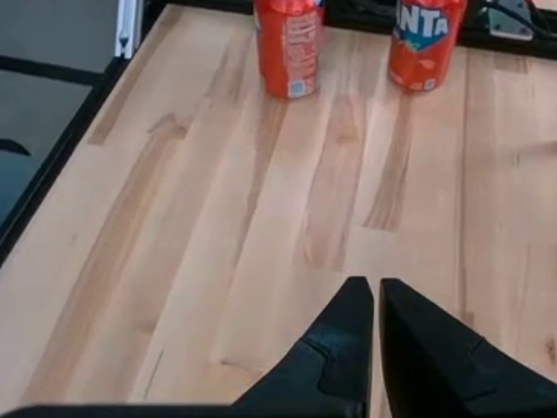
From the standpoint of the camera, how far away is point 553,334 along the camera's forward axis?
1.206ft

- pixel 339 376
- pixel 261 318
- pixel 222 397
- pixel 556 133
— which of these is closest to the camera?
pixel 339 376

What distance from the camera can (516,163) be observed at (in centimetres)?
46.8

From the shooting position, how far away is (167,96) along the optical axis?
21.32 inches

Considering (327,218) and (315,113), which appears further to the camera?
(315,113)

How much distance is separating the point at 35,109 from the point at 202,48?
4.733 feet

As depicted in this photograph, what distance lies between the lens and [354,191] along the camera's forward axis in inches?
18.03

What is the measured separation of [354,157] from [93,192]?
0.243m

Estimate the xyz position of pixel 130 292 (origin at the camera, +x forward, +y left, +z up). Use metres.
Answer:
(0.410, 0.116, -0.066)

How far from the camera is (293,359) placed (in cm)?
6.9

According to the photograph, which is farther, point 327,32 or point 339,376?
point 327,32

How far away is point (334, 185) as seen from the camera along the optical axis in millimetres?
464

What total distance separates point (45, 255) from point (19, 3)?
215.8 cm

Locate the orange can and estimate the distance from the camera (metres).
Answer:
(429, 23), 0.457 metres

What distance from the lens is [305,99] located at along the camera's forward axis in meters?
0.532

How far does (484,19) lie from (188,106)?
0.357 m

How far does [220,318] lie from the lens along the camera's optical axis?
394mm

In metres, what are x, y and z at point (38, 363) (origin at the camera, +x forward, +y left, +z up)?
(0.381, 0.173, -0.113)
